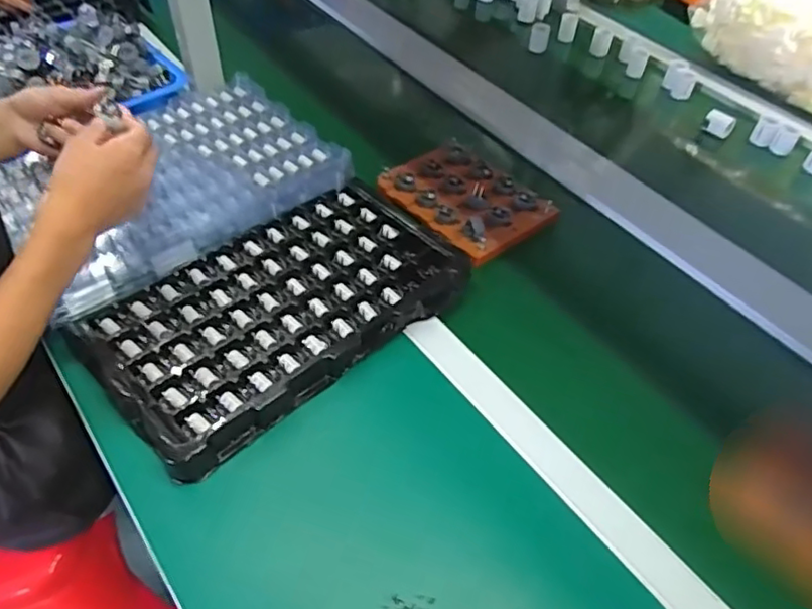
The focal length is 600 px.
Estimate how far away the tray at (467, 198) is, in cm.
74.0
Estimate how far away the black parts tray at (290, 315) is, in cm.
62.1
